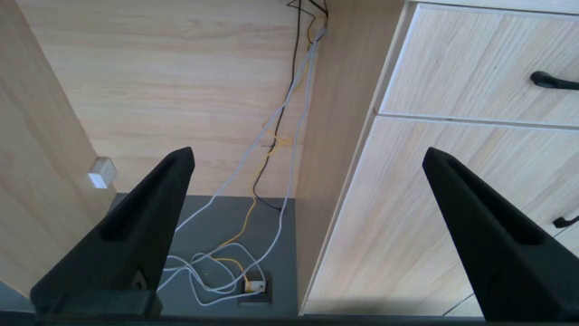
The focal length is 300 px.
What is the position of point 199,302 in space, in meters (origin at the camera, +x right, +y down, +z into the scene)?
(-0.307, 0.430, 1.028)

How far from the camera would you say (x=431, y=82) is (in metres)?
0.36

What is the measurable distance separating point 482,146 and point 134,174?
117.7 cm

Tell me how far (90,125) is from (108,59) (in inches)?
10.92

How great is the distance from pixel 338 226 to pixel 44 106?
34.67 inches

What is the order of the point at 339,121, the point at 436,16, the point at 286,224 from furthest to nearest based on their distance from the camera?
the point at 286,224 > the point at 339,121 > the point at 436,16

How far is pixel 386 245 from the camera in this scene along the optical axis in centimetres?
62.6

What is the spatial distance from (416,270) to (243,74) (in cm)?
69.2

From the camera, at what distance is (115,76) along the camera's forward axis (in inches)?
34.80

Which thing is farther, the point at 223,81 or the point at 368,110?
the point at 223,81

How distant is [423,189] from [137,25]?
2.629ft

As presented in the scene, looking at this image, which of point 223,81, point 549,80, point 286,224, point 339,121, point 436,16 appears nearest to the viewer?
point 436,16

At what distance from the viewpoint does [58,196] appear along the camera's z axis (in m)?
0.93

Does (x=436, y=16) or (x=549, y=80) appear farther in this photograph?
(x=549, y=80)

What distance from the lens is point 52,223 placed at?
92.3cm

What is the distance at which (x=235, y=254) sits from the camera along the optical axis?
1.13m

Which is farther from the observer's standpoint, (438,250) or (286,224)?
(286,224)

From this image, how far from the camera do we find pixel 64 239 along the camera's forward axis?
976 mm

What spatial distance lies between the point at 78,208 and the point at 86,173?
12.1 cm

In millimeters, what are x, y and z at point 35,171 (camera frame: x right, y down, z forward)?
(-714, -15, 843)

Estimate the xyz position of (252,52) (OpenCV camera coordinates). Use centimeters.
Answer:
(-10.4, -34.4, 83.2)

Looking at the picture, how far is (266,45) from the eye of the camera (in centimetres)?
81.9

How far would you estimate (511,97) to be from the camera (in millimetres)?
372
